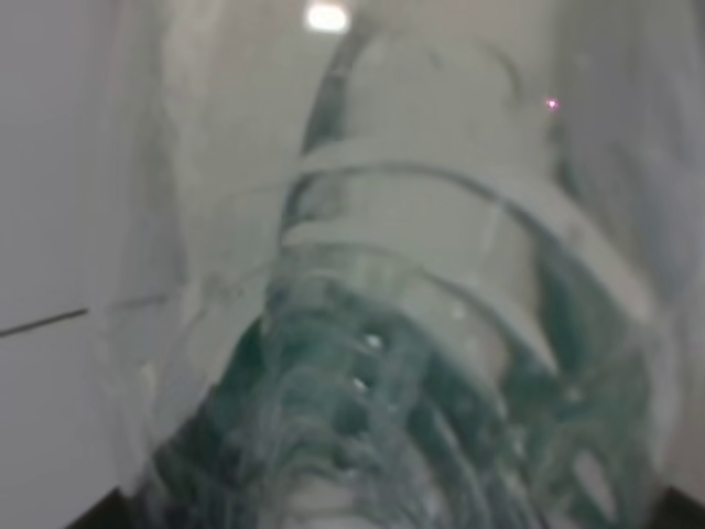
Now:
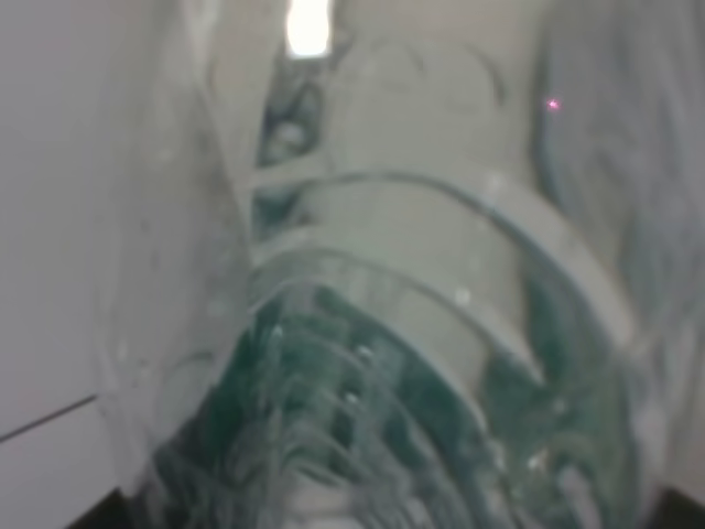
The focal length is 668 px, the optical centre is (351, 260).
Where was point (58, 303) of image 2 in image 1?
out of view
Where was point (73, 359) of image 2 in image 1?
out of view
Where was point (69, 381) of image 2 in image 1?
out of view
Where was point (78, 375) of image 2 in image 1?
out of view
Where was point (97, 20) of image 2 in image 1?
out of view
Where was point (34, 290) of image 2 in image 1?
out of view
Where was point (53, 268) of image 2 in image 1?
out of view
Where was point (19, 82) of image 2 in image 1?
out of view
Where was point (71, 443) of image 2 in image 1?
out of view
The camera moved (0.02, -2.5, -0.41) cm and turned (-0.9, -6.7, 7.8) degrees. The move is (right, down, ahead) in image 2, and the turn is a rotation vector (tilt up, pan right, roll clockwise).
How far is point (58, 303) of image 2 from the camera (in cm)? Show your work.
In image 1: out of view, so can't triangulate
Depth ≈ 45.5 cm
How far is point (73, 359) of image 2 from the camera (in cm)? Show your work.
In image 1: out of view, so can't triangulate
Depth ≈ 46.4 cm
